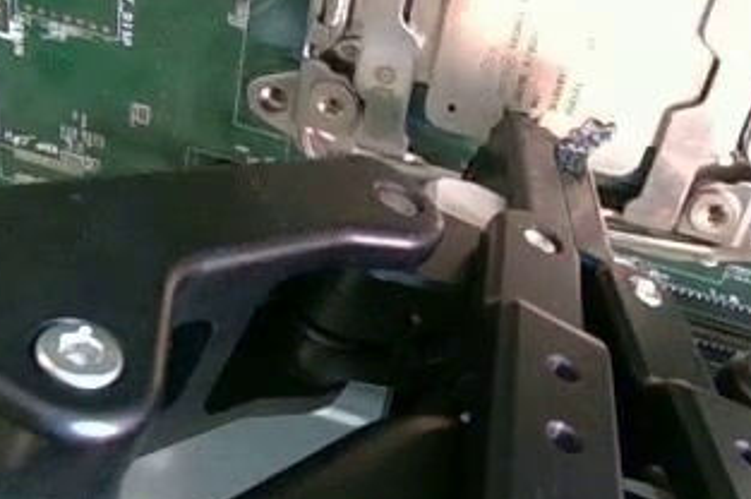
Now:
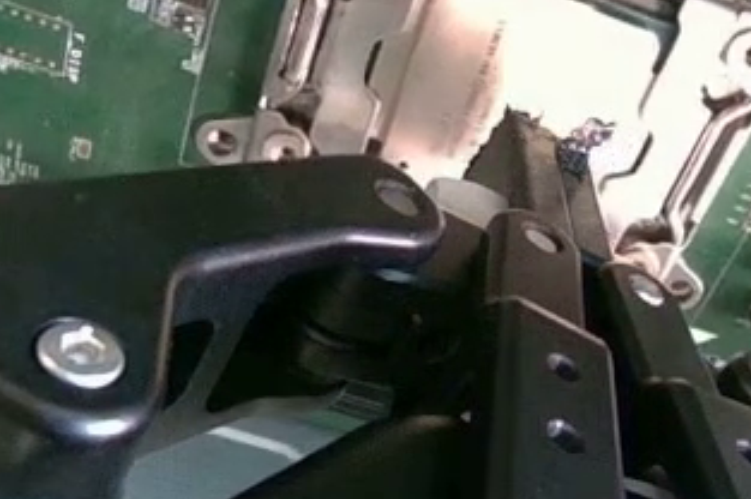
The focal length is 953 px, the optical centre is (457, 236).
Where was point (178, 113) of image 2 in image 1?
[229, 71]
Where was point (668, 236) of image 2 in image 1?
[747, 174]
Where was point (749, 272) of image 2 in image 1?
out of view
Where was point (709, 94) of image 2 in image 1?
out of view
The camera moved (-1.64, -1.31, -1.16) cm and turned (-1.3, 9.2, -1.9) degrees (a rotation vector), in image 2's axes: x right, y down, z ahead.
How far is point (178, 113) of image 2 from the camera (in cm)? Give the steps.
Match in image 1: (229, 71)
Lens distortion: small
With the camera's turn undone = (229, 71) rotated by (1.3, -9.2, 1.9) degrees = (64, 29)
Parallax in x = 64 - 178 = -114 px
Pixels from centre = 64 - 457 = -393 px
Depth = (focal length × move right - pixels from centre × move ahead) / parallax = (953 × (-1.64) - (-393) × (-1.16)) / (-114) = (-1562.92 - 455.88) / (-114) = -2018.8 / (-114) = 17.7 cm
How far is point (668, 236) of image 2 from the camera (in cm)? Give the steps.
Match in image 1: (747, 174)
Lens distortion: small
With the camera's turn undone = (747, 174) rotated by (1.3, -9.2, 1.9) degrees = (589, 162)
Parallax in x = 589 - 668 = -79 px
Pixels from centre = 589 - 457 = 132 px
Depth = (focal length × move right - pixels from centre × move ahead) / parallax = (953 × (-1.64) - 132 × (-1.16)) / (-79) = (-1562.92 - (-153.12)) / (-79) = -1409.8 / (-79) = 17.8 cm
